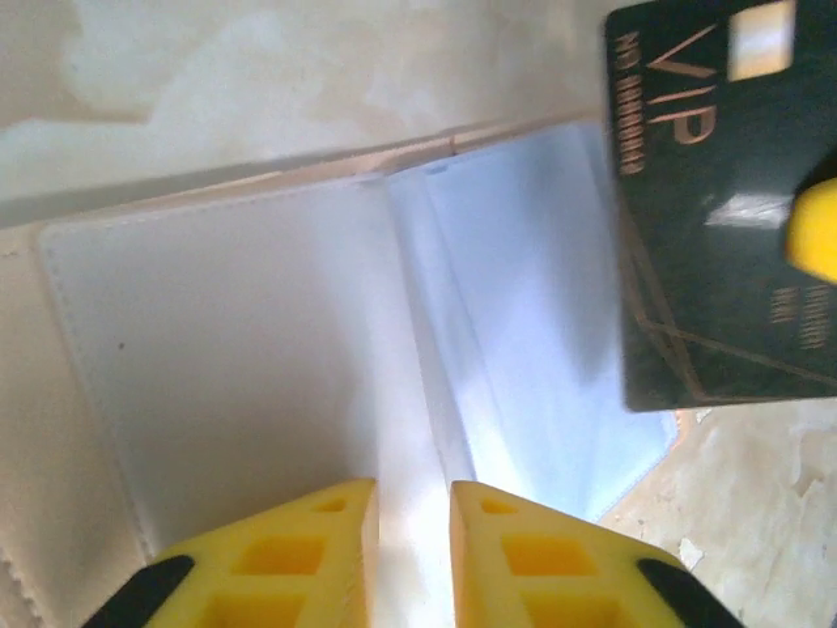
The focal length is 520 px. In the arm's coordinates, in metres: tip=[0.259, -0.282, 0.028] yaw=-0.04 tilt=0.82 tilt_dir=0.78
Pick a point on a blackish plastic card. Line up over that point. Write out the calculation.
Blackish plastic card: pixel (722, 88)
Spot straight below the gripper: (382, 495)
Gap right in the image ≈ 0.040 m
Gap up in the image ≈ 0.077 m
Image right, in the arm's axes = (cos(yaw), sin(yaw)) = (cos(-0.04), sin(-0.04)) = (0.999, -0.040)
Image up, in the arm's axes = (-sin(yaw), cos(yaw)) = (0.040, 0.999)
Move = gap right * image right + gap up * image up = 0.040 * (0.999, -0.040) + 0.077 * (0.040, 0.999) = (0.043, 0.075) m
Target = tip + move = (0.259, -0.282) + (0.043, 0.075) = (0.302, -0.207) m
Distance to move = sqrt(0.043^2 + 0.075^2) = 0.086 m
Lined up before moving (within 0.02 m)? 0.086 >= 0.02, so no
